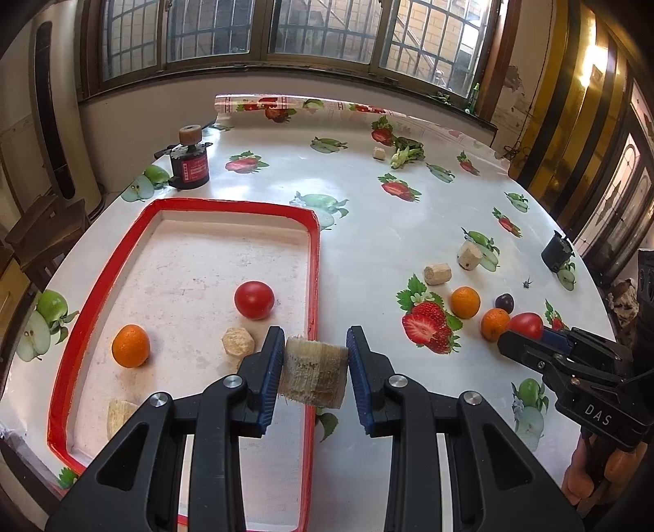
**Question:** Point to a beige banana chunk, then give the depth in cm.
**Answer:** (314, 375), 10.4 cm

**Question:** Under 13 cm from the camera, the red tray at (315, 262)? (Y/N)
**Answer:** N

